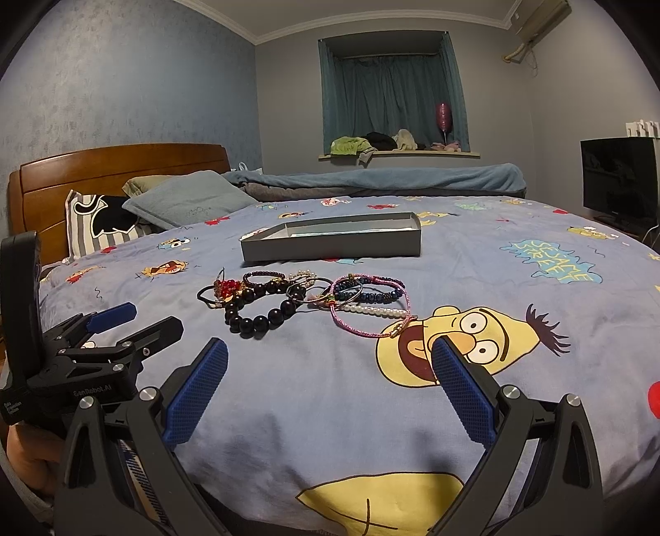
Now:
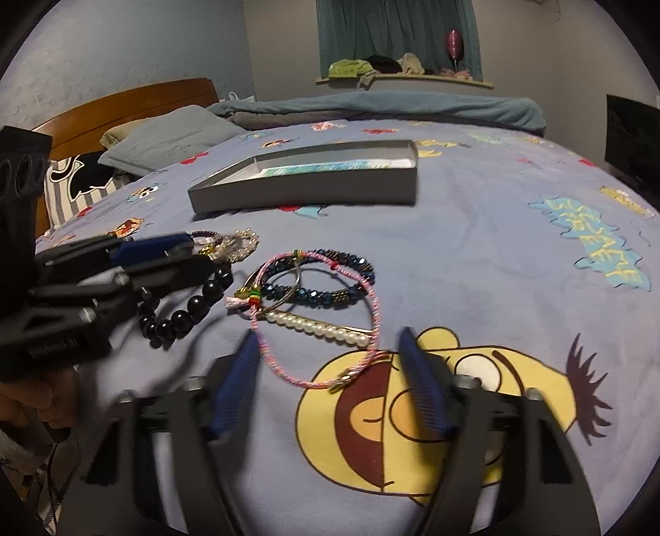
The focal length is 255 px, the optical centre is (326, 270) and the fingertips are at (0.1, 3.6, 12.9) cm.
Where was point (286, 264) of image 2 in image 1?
[347, 284]
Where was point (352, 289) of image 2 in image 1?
[394, 292]
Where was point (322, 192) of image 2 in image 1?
[350, 248]
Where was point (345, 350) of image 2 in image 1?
[395, 320]
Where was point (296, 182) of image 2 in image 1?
[329, 241]
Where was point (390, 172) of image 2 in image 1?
[402, 233]
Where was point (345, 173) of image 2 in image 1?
[365, 234]
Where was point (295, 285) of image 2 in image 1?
[359, 291]
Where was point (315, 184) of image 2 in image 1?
[342, 243]
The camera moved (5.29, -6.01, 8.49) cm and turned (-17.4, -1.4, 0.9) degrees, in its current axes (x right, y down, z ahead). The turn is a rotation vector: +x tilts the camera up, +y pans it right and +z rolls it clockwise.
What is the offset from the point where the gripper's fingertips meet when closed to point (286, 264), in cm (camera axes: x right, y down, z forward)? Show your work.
Same point in image 1: (347, 284)
Lens distortion: small
Corrected for the turn = (347, 284) rotated by (17.4, 1.4, -0.9) degrees = (354, 205)
Parallax in x = 354 − 286 = 68 px
Pixels from centre = 354 − 326 = 28 px
Depth = (focal length × move right − pixels from centre × move ahead) ÷ parallax = (255 × 5.29 − 28 × 8.49) ÷ 68 = (1348.95 − 237.72) ÷ 68 = 1111.23 ÷ 68 = 16.3 cm
Right of the camera = (x − centre x) × depth ÷ focal length = (286 − 326) × 16.3 ÷ 255 = -2.6 cm
Down from the camera = (y − centre y) × depth ÷ focal length = (264 − 270) × 16.3 ÷ 255 = -0.4 cm
From the fingertips = (right, down, depth) − fingertips = (-2.6, -0.4, 16.3) − (0.1, 3.6, 12.9) = (-2.7, -4.0, 3.4) cm
Would closing now pinch that exact spot? no
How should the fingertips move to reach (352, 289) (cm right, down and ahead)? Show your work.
Same point in image 1: (394, 292)
Lens distortion: small
Corrected for the turn = (394, 292) rotated by (17.4, 1.4, -0.9) degrees = (402, 212)
Parallax in y = 212 − 289 = -77 px
Pixels from centre = 212 − 270 = -58 px
Depth = (focal length × move down − pixels from centre × move ahead) ÷ parallax = (255 × (-6.01) − (-58) × 8.49) ÷ (-77) = (-1532.55 − (-492.42)) ÷ (-77) = -1040.13 ÷ (-77) = 13.5 cm
Right of the camera = (x − centre x) × depth ÷ focal length = (352 − 326) × 13.5 ÷ 255 = 1.4 cm
Down from the camera = (y − centre y) × depth ÷ focal length = (289 − 270) × 13.5 ÷ 255 = 1.0 cm
From the fingertips = (right, down, depth) − fingertips = (1.4, 1.0, 13.5) − (0.1, 3.6, 12.9) = (1.3, -2.6, 0.6) cm
Would closing now pinch that exact spot? no
